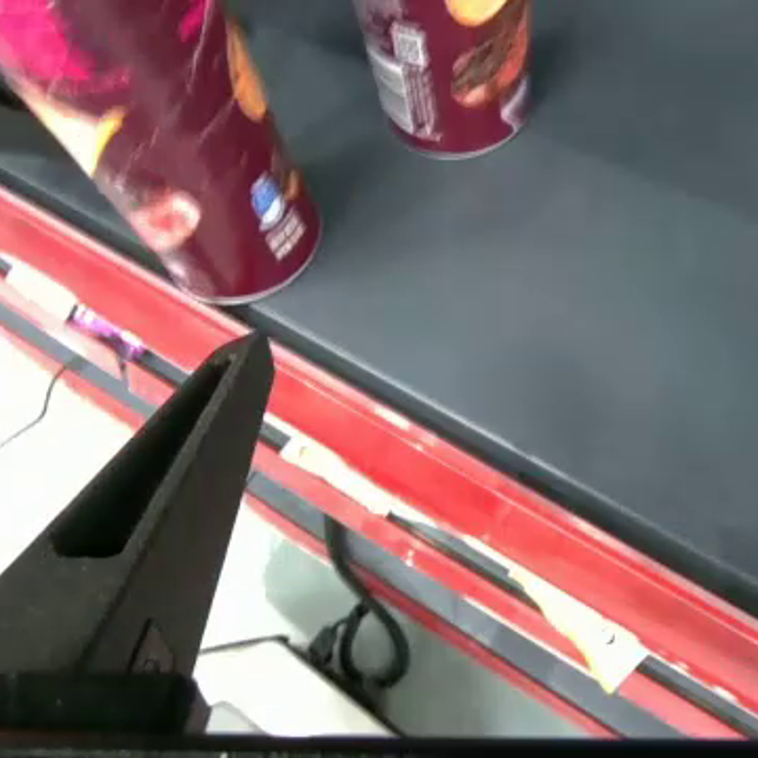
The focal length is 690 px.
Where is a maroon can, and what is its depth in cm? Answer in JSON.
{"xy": [449, 45], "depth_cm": 24.5}
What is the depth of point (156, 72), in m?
0.18
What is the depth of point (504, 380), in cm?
24.7
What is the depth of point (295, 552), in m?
1.15
